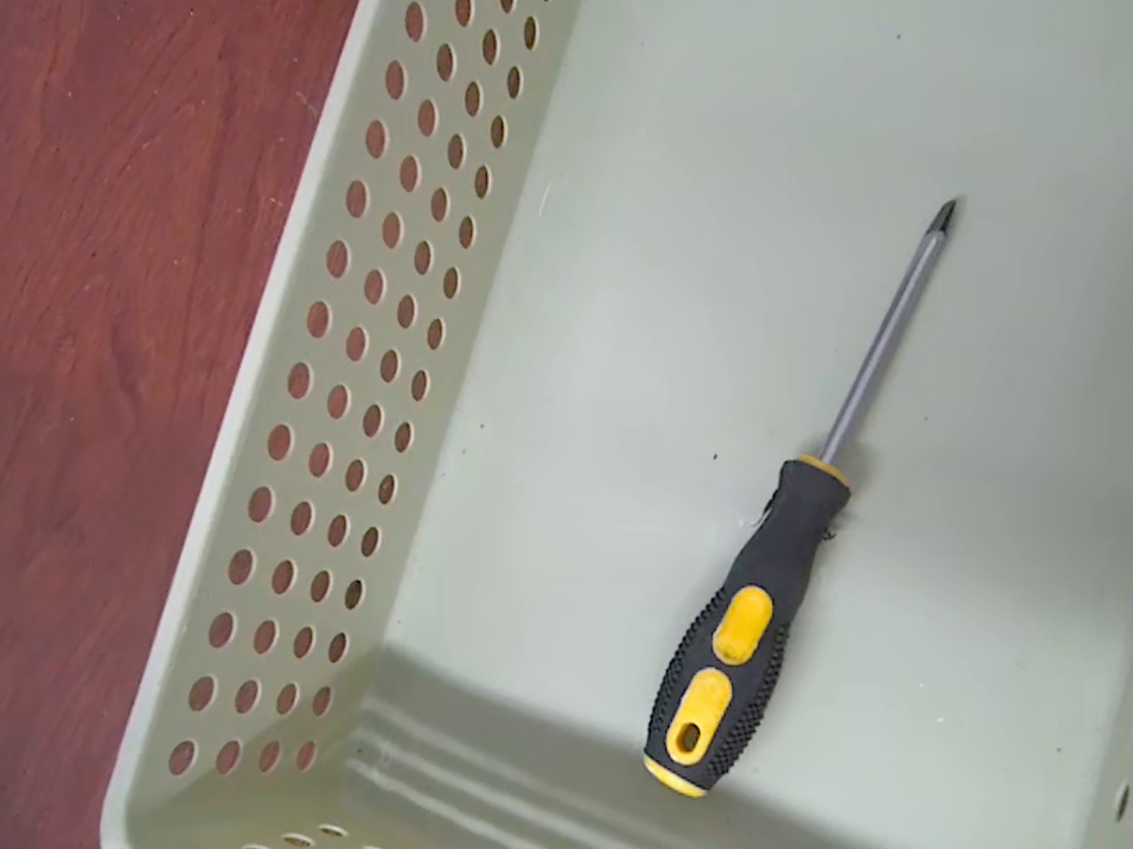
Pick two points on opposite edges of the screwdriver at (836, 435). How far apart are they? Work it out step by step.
Real span: about 15.8 cm
Edge pixels: (671, 787), (945, 203)
Apparent span = sqrt((945 - 671)^2 + (787 - 203)^2) = 645 px
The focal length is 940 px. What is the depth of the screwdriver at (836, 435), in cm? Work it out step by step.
Distance from the camera = focal length * real span / apparent span = 940 * 15.8 / 645 = 23.0 cm
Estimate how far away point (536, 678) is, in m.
0.267
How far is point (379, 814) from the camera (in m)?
0.276
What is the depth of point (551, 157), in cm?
29.1
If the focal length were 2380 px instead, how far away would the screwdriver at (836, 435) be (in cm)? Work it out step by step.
Distance from the camera = focal length * real span / apparent span = 2380 * 15.8 / 645 = 58.3 cm
